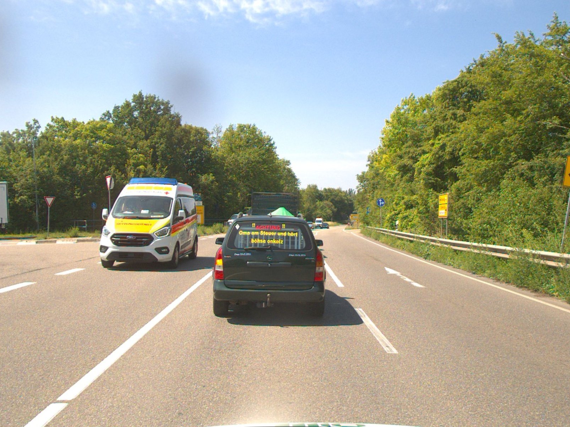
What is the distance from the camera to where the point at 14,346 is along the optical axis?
6468mm

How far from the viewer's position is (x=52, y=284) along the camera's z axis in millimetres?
11764

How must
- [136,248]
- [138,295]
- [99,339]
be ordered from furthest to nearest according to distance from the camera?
[136,248]
[138,295]
[99,339]

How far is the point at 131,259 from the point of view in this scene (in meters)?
15.5

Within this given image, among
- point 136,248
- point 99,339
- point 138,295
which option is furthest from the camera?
point 136,248

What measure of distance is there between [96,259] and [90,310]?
9.88m

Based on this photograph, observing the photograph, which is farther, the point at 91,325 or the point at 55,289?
the point at 55,289

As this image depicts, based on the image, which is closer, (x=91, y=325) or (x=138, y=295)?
(x=91, y=325)

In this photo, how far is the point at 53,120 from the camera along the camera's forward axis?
201ft

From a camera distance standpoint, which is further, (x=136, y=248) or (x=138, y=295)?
(x=136, y=248)

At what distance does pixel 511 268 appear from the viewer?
13676 mm

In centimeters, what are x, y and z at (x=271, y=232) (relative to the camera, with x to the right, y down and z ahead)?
(-19, 26, 811)

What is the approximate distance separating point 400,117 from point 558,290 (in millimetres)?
42017

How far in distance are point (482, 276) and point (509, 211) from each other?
523cm

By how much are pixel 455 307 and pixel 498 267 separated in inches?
219

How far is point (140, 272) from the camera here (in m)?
14.4

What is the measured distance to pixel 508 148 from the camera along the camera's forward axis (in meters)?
21.2

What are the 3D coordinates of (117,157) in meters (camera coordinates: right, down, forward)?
(-18.42, -5.88, 63.20)

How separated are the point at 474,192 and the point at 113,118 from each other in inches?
2033

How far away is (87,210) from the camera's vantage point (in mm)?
54400

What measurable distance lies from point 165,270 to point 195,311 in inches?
242

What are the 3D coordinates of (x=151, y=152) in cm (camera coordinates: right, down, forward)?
(-1426, -622, 6168)

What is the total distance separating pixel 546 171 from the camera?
18707 millimetres
